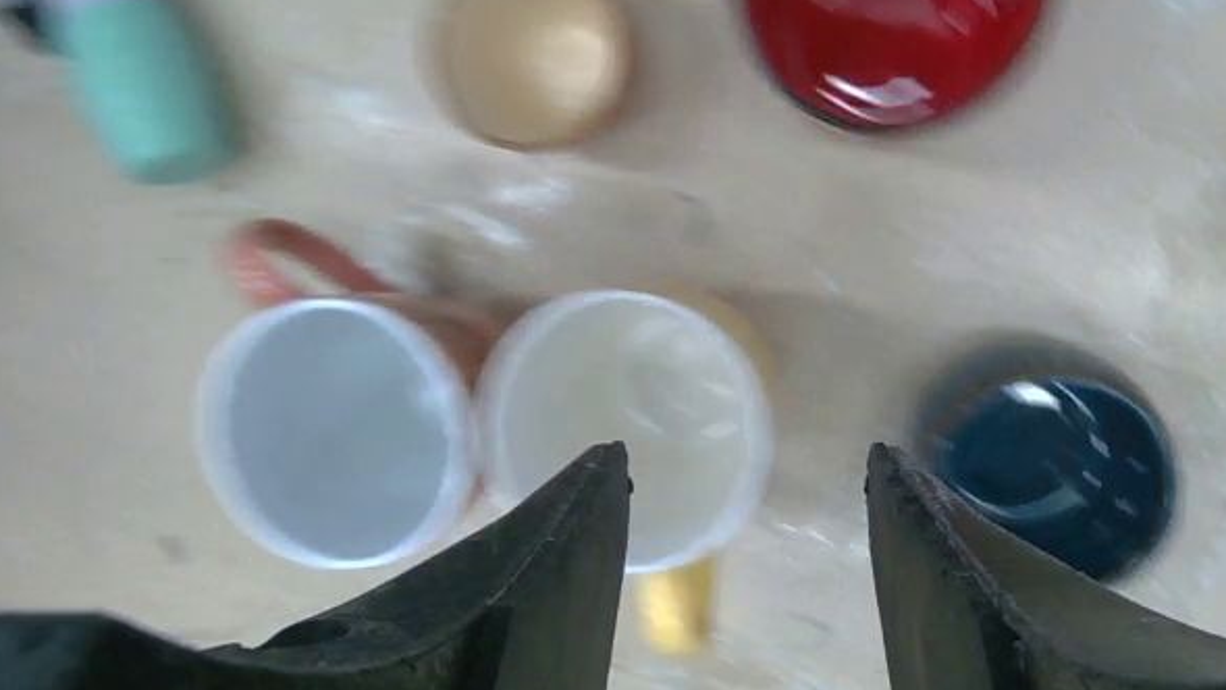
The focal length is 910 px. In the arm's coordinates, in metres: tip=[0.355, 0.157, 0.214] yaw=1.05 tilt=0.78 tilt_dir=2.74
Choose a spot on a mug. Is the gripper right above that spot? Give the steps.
Mug: pixel (528, 55)
Going straight down, the gripper lands at: (805, 401)
Offset right in the image ≈ -0.085 m
Offset up in the image ≈ 0.116 m
Image right, in the arm's axes = (cos(yaw), sin(yaw)) = (cos(1.05), sin(1.05)) = (0.498, 0.867)
Image up, in the arm's axes = (-sin(yaw), cos(yaw)) = (-0.867, 0.498)
Move = offset right × image right + offset up × image up = -0.085 × (0.498, 0.867) + 0.116 × (-0.867, 0.498) = (-0.143, -0.016) m
New position = tip + move = (0.355, 0.157) + (-0.143, -0.016) = (0.212, 0.141) m
Distance to move = √((-0.143)² + (-0.016)²) = 0.144 m
Lined up (within 0.02 m)? 0.144 ≥ 0.02, so no
